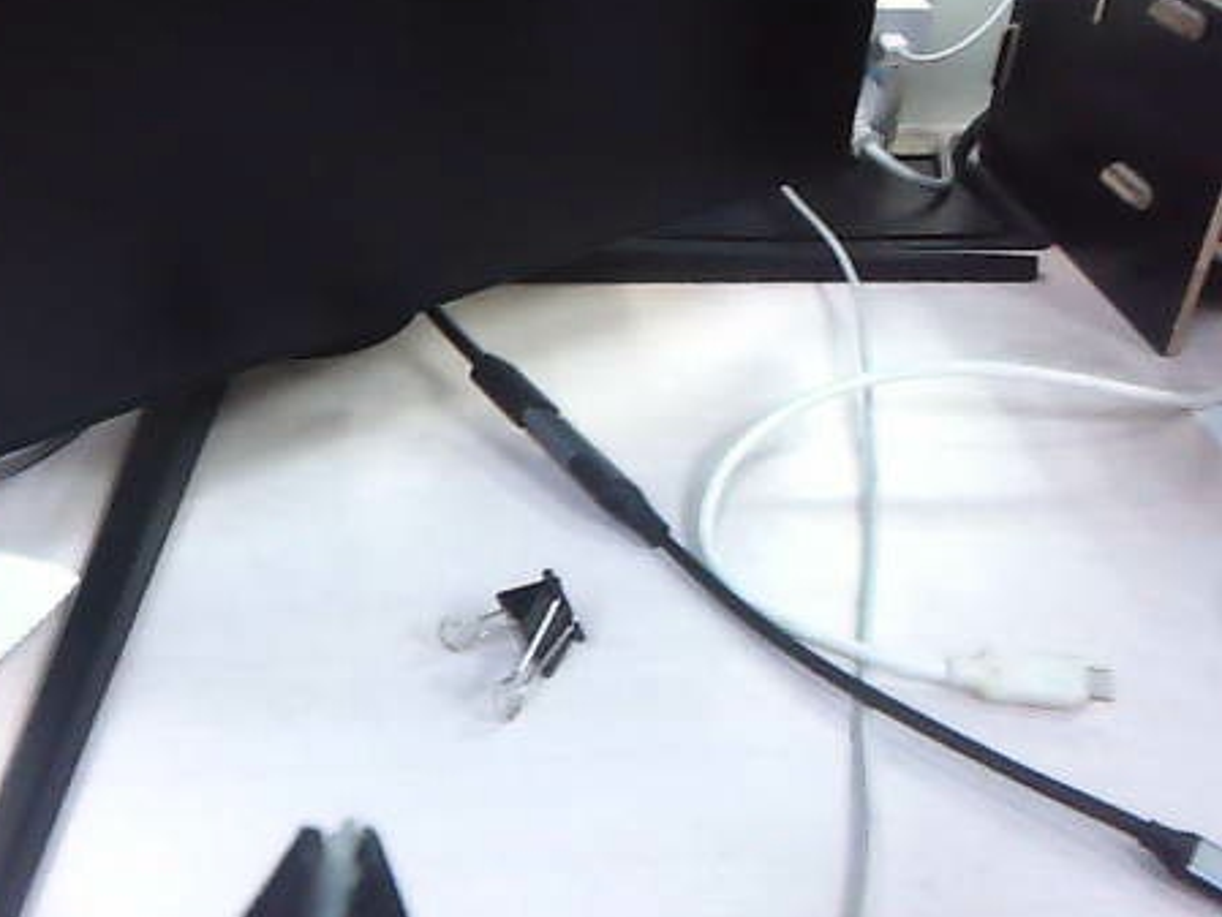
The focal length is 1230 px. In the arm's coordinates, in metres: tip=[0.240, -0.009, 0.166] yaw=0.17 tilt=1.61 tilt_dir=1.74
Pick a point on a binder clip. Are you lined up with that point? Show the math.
Binder clip: at (521, 624)
Spot straight below the gripper: below the image
Offset right in the image ≈ 0.024 m
Offset up in the image ≈ 0.179 m
Image right, in the arm's axes = (cos(yaw), sin(yaw)) = (cos(0.17), sin(0.17)) = (0.986, 0.169)
Image up, in the arm's axes = (-sin(yaw), cos(yaw)) = (-0.169, 0.986)
Move = offset right × image right + offset up × image up = 0.024 × (0.986, 0.169) + 0.179 × (-0.169, 0.986) = (-0.007, 0.181) m
New position = tip + move = (0.240, -0.009) + (-0.007, 0.181) = (0.233, 0.172) m
Length of the move = √((-0.007)² + 0.181²) = 0.181 m
Lined up (within 0.02 m)? 0.181 ≥ 0.02, so no
